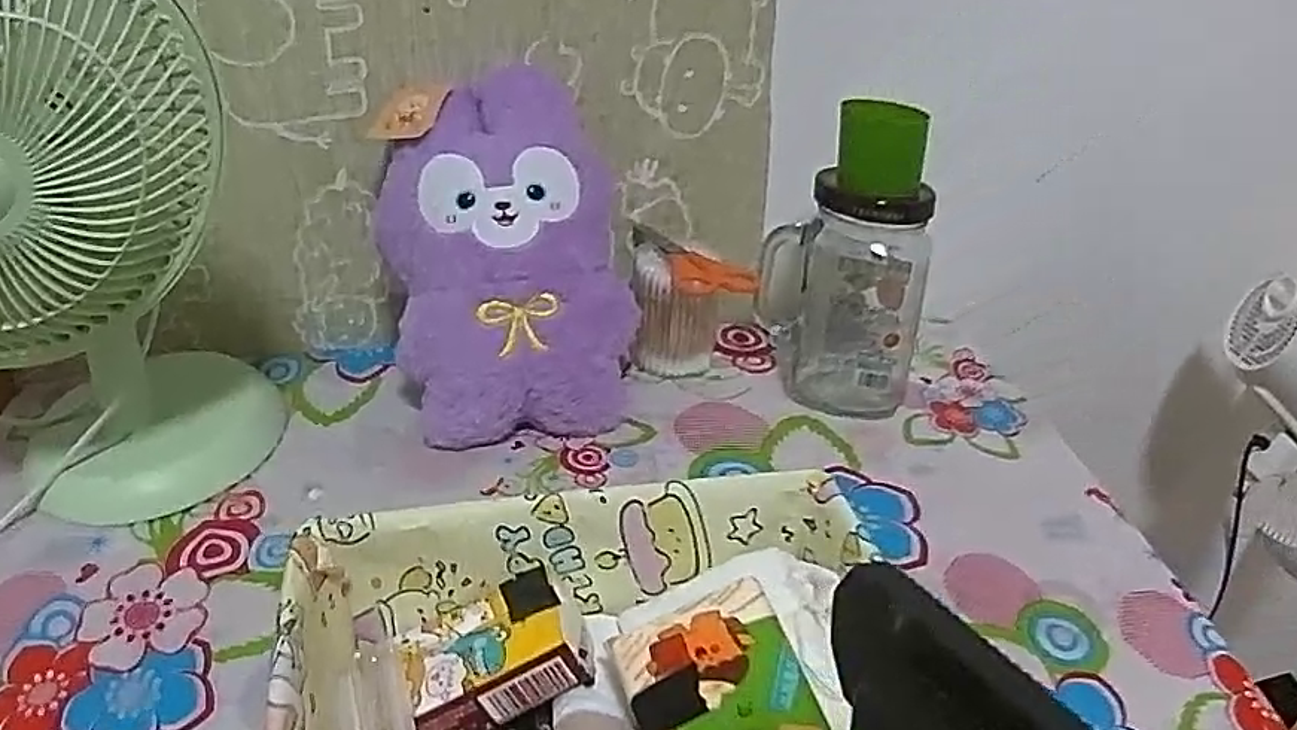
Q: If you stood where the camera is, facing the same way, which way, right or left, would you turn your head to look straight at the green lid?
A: right
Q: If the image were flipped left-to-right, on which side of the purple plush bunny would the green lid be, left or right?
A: left
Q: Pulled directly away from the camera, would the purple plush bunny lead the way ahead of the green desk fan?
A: yes
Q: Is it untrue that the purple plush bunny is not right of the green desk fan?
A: yes
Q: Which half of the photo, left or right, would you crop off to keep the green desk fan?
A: right
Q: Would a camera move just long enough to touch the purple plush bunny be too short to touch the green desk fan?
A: no
